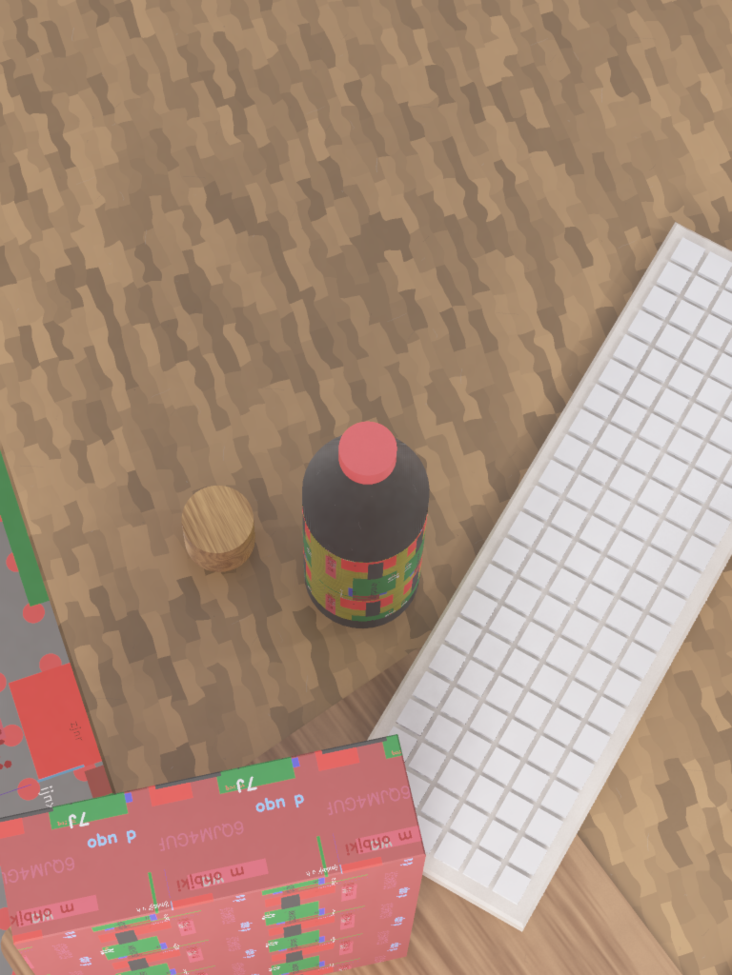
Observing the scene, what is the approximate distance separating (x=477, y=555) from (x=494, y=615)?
0.126ft

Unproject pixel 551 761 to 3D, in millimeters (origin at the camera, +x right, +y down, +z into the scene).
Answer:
(106, 157, 1391)

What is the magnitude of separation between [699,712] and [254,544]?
0.921 ft

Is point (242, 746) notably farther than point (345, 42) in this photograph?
No

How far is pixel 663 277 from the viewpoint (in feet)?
4.915

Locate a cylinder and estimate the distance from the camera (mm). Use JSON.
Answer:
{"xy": [218, 528], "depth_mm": 1420}

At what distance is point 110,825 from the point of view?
110.8 centimetres

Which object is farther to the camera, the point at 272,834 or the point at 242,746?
the point at 242,746

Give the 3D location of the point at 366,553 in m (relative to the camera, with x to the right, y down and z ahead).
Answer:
(0.000, 0.036, 1.307)

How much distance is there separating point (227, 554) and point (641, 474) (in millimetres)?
252

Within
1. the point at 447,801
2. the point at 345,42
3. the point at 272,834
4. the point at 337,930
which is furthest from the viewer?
the point at 345,42

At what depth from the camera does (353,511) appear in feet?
4.215

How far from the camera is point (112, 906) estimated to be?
1095 mm

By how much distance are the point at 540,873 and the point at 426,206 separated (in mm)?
432

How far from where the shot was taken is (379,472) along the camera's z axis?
1251 millimetres

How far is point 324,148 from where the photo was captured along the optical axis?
1547 mm

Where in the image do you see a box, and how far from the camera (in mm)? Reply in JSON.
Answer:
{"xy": [223, 871], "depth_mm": 1102}

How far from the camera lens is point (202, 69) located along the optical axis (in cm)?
156.5

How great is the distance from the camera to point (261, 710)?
4.654 feet
